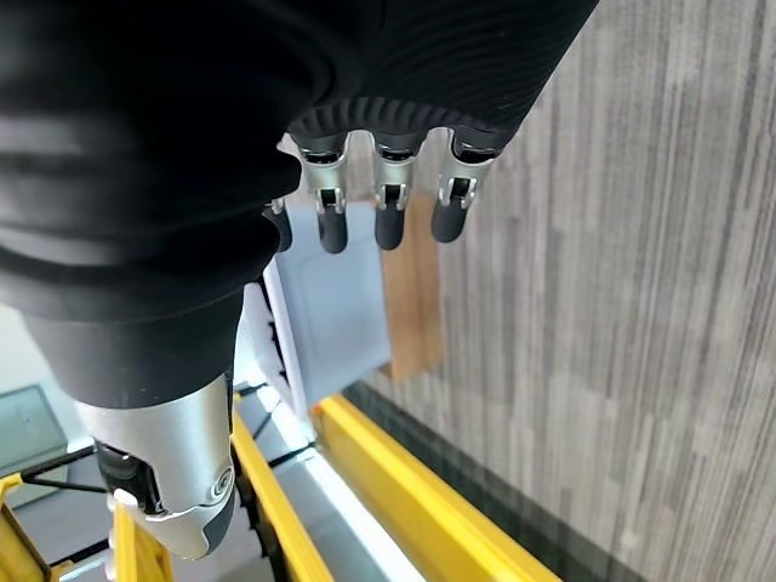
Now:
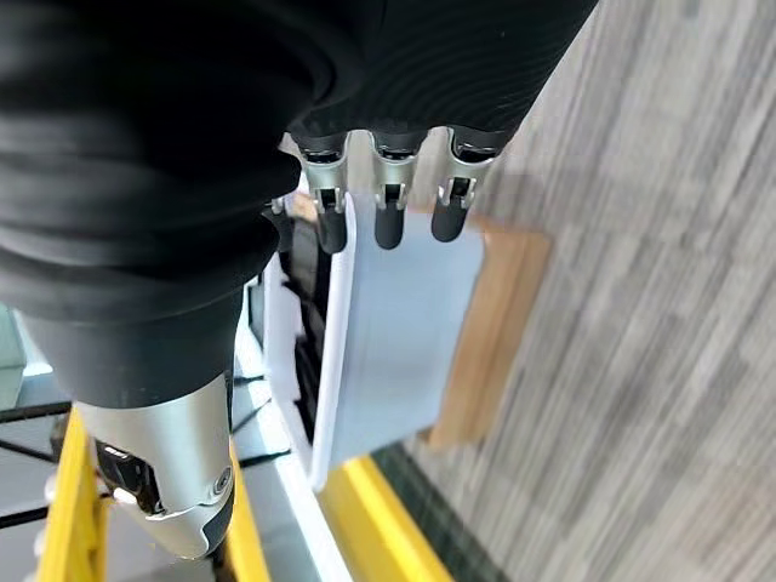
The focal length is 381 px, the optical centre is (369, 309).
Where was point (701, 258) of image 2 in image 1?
[507, 168]
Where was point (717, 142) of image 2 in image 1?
hidden
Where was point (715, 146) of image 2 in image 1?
hidden
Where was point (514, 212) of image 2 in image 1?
hidden
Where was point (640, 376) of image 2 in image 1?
[507, 267]
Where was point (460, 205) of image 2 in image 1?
on the gripper
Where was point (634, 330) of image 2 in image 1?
[492, 235]
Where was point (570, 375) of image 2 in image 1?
[471, 286]
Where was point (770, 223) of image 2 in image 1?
[532, 128]
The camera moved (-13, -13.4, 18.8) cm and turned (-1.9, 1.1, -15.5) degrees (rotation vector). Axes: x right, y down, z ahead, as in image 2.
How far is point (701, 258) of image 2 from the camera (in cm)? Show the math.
In image 1: (507, 168)
Lens distortion: small
With the camera's turn undone = (507, 168) rotated by (1.9, -1.1, 15.5) degrees = (535, 196)
Parallax in x = 535 - 701 = -166 px
Pixels from centre = 535 - 369 = 166 px
Depth = (focal length * move right - pixels from centre * move ahead) / parallax = (381 * (-13) - 166 * 18.8) / (-166) = (-4953 - 3120.8) / (-166) = -8073.8 / (-166) = 48.6 cm
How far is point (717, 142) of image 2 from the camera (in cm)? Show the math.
In image 1: hidden, so can't triangulate
Estimated depth: about 44.6 cm
